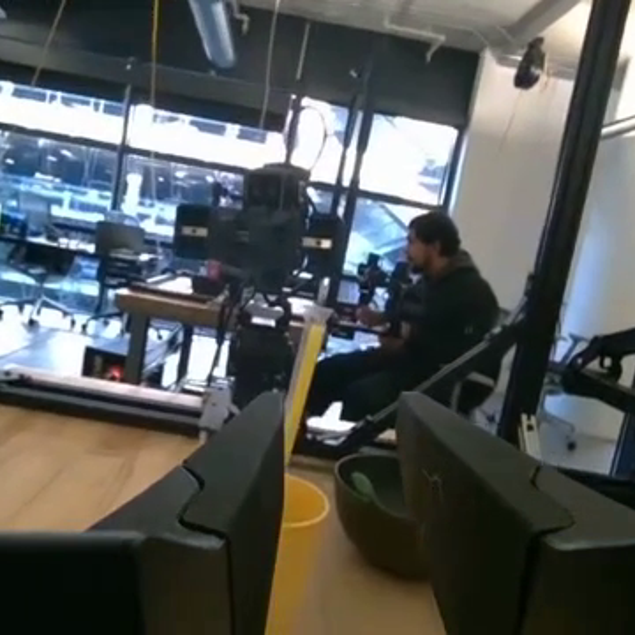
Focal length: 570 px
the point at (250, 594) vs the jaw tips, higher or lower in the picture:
lower
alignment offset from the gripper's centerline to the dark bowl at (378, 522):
61 millimetres to the right, then 268 millimetres down
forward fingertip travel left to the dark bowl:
299 millimetres
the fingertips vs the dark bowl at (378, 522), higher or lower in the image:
higher
